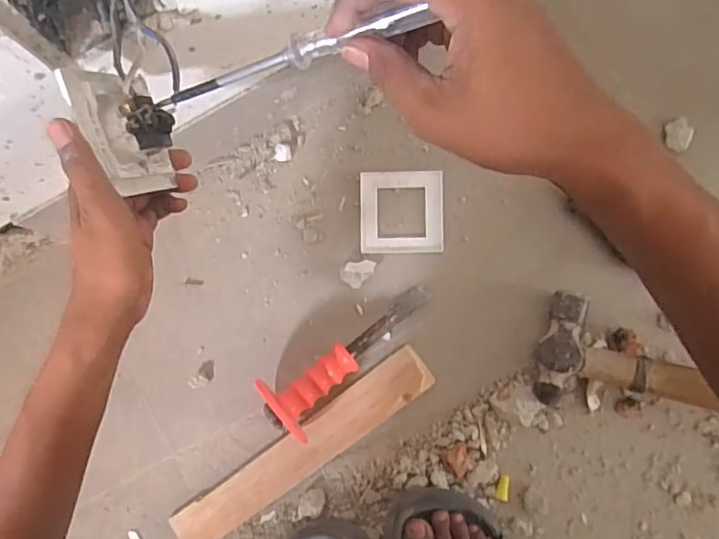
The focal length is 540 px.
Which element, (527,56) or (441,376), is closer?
(527,56)

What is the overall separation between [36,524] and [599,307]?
523mm

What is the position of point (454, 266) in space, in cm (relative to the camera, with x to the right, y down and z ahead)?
(9.9, -0.3, 58.2)

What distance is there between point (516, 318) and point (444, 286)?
0.081 meters

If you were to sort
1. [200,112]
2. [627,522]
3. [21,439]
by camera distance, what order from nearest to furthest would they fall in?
1. [21,439]
2. [200,112]
3. [627,522]

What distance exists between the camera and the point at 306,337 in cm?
57.7

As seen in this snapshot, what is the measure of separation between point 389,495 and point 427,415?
0.088m

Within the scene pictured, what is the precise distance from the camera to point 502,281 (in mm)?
584

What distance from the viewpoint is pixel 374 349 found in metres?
0.579

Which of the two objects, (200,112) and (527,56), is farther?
(200,112)

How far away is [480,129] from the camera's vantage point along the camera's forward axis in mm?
245

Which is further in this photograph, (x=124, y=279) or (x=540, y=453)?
(x=540, y=453)

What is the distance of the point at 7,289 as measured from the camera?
0.595 meters

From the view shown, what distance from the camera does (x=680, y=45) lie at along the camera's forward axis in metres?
0.598

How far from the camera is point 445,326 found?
58.0 centimetres

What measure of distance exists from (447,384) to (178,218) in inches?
13.41

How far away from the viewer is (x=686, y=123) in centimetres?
58.0

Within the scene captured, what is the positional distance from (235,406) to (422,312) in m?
0.224

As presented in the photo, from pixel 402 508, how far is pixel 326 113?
414mm

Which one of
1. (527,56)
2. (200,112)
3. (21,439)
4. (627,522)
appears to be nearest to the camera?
(527,56)

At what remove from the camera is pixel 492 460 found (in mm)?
560

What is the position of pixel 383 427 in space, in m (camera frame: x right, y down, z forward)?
(0.024, 0.165, 0.566)

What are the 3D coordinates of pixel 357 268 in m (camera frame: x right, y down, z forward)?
(-0.003, -0.001, 0.571)
